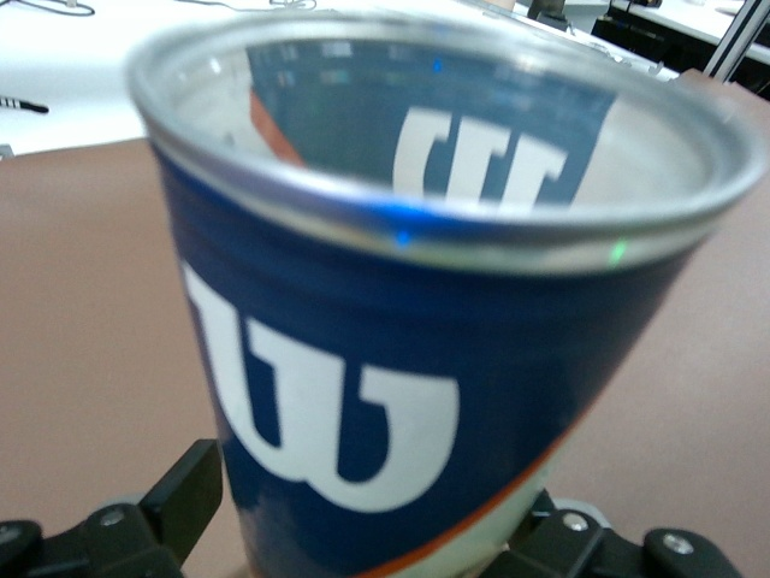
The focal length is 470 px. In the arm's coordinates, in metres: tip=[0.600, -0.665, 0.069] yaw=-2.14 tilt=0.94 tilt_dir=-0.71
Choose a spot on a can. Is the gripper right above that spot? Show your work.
Can: at (397, 363)
Spot straight below the gripper: (359, 470)
Error right in the picture ≈ -0.003 m
Error up in the picture ≈ -0.022 m (measured in the arm's xy plane; from this camera angle, the point appears above the landing spot)
Picture right, in the arm's axes = (cos(yaw), sin(yaw)) = (cos(-2.14), sin(-2.14)) = (-0.539, -0.842)
Picture up, in the arm's axes = (-sin(yaw), cos(yaw)) = (0.842, -0.539)
Move = error right * picture right + error up * picture up = -0.003 * (-0.539, -0.842) + (-0.022) * (0.842, -0.539) = (-0.017, 0.014) m
New position = tip + move = (0.600, -0.665) + (-0.017, 0.014) = (0.583, -0.651) m
Distance to move = sqrt((-0.017)^2 + 0.014^2) = 0.022 m
Lined up (within 0.02 m)? 0.022 >= 0.02, so no
